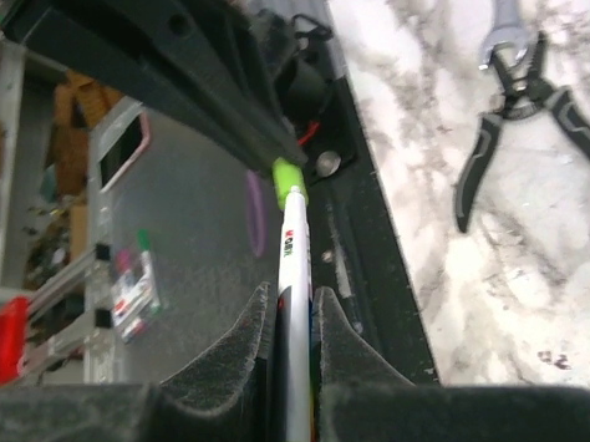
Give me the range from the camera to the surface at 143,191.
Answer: Approx. 80.2 cm.
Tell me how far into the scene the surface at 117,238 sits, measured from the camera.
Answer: Approx. 82.3 cm.
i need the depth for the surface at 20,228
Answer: Approx. 233.6 cm.
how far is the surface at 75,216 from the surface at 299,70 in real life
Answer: Approx. 190.5 cm.
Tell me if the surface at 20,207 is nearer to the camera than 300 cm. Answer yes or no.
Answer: Yes.
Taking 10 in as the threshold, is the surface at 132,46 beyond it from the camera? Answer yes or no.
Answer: No.
